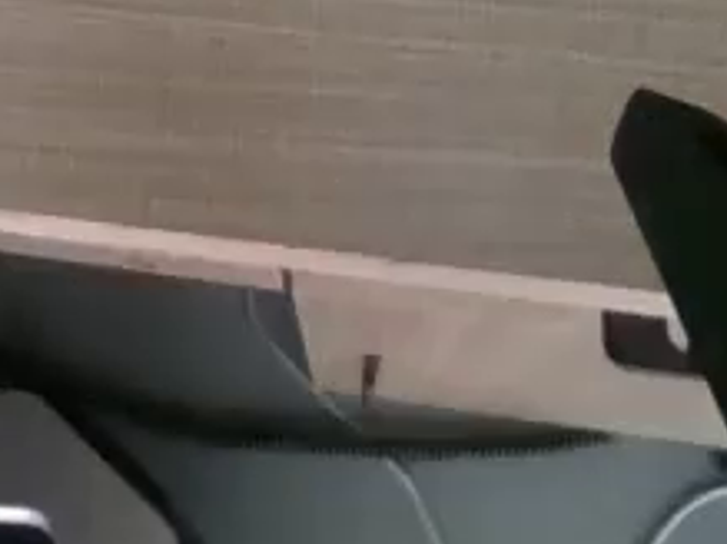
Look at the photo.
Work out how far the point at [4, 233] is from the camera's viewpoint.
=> I'd estimate 329 mm.
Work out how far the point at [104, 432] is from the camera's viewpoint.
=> I'd estimate 952 mm.
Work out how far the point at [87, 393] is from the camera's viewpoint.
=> I'd estimate 984 mm.
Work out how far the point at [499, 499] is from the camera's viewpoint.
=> I'd estimate 1087 mm.
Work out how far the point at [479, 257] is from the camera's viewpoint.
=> I'd estimate 336 mm.
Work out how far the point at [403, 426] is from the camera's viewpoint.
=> I'd estimate 1083 mm.
